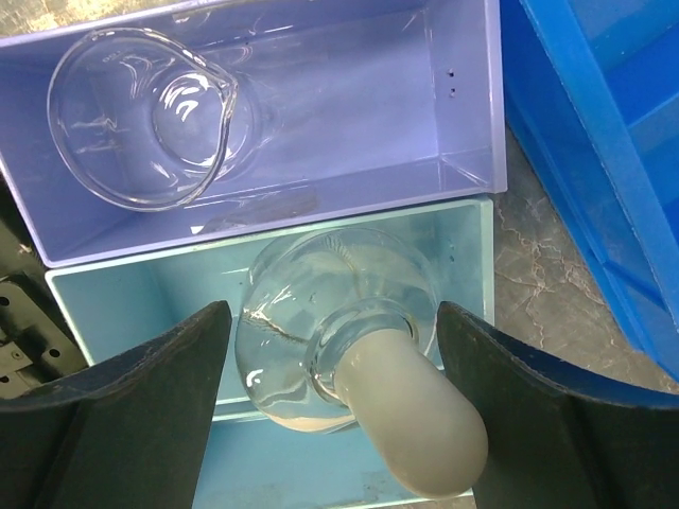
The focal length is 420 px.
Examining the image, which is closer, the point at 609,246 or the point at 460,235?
the point at 460,235

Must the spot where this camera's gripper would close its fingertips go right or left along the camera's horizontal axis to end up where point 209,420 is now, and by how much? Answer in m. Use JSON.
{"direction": "left", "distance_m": 0.038}

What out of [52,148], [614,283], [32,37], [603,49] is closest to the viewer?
[32,37]

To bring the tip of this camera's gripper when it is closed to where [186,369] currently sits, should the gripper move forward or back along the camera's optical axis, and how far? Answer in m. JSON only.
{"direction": "back", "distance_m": 0.041}

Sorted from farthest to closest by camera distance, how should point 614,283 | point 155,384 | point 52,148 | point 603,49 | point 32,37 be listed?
point 614,283
point 603,49
point 52,148
point 32,37
point 155,384

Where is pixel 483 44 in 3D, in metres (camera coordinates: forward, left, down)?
(0.126, -0.045, -0.065)

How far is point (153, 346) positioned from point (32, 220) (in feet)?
0.272

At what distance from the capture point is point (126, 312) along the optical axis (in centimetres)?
19.6

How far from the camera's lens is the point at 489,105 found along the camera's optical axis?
0.129m

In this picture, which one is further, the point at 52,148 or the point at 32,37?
the point at 52,148

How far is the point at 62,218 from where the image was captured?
0.514ft

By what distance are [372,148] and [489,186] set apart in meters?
0.078

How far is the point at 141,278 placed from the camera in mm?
214

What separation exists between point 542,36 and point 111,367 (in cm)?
13.9

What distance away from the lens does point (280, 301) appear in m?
0.142

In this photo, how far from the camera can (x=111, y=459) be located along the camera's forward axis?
0.073 meters

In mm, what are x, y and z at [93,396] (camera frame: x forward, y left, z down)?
(71, 42, 24)

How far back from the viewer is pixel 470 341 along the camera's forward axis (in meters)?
0.114

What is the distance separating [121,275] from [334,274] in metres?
0.113

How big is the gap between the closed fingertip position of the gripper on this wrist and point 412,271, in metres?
0.033

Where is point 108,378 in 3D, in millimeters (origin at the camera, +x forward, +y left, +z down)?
(82, 46, 25)

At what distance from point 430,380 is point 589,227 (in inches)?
5.94

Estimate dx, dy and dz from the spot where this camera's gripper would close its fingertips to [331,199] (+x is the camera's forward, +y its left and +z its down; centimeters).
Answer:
(1.8, 0.0, -4.3)

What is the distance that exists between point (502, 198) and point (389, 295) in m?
0.114

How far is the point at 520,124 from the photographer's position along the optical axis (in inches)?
7.58

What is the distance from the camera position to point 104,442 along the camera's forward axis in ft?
0.231

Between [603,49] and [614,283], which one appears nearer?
[603,49]
